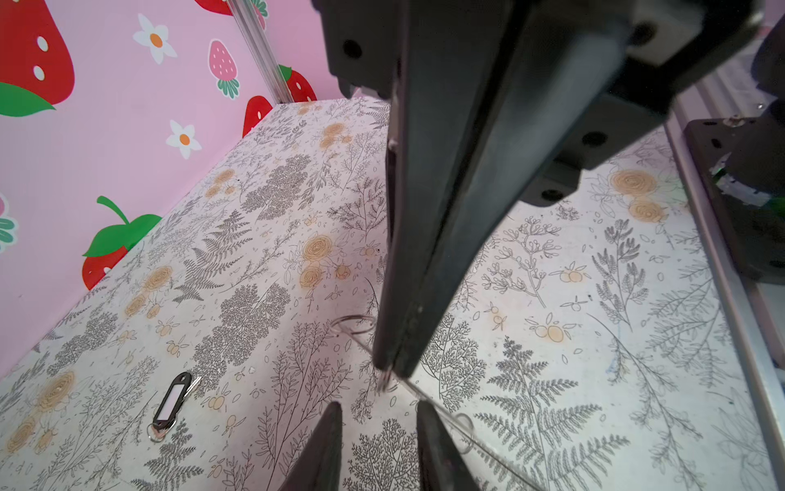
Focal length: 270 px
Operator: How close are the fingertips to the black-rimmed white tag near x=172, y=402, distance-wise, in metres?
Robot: The gap is 0.274m.
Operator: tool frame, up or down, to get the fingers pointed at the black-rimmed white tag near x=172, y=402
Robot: You'd move down.
